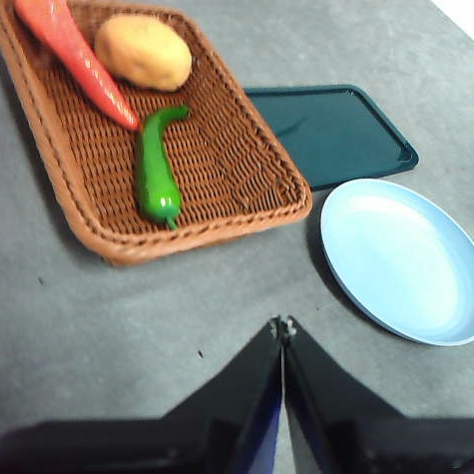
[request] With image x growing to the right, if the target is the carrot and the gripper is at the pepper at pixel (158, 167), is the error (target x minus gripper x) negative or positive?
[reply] negative
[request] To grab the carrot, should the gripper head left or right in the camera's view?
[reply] left
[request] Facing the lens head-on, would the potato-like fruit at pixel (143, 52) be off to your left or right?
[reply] right
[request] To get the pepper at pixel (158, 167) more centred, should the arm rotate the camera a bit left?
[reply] yes
